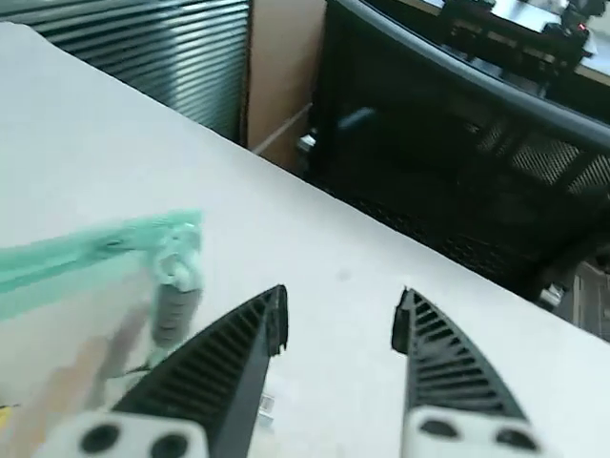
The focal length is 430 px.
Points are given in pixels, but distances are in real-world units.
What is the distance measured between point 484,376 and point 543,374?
15.05 inches

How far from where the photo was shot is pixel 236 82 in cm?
119.1

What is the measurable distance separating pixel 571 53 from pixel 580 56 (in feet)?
0.071

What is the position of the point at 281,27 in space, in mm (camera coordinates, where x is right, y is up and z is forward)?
(-84, 520, 1112)

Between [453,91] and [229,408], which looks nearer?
[229,408]

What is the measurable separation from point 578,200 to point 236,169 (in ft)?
1.312

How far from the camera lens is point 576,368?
42.6 centimetres

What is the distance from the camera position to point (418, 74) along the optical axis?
18.00 inches

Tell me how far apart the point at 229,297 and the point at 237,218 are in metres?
0.102

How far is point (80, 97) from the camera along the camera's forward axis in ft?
1.754

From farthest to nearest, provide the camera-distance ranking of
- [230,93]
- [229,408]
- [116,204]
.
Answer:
[230,93]
[116,204]
[229,408]

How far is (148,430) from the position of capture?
0.235 ft

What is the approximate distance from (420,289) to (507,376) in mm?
112

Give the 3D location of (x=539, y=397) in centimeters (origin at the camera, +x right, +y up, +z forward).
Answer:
(20.5, -15.3, 39.2)

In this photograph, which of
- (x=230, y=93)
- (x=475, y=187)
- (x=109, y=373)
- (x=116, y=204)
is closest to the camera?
(x=109, y=373)

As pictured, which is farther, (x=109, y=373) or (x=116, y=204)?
(x=116, y=204)

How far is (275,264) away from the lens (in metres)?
0.428

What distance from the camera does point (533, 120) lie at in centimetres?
42.6

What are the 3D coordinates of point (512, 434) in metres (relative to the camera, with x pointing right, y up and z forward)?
(0.034, -0.036, 0.075)

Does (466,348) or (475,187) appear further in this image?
(475,187)

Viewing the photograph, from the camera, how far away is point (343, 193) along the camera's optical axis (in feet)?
2.399

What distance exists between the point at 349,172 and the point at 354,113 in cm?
12.2

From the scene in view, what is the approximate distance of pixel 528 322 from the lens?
454mm
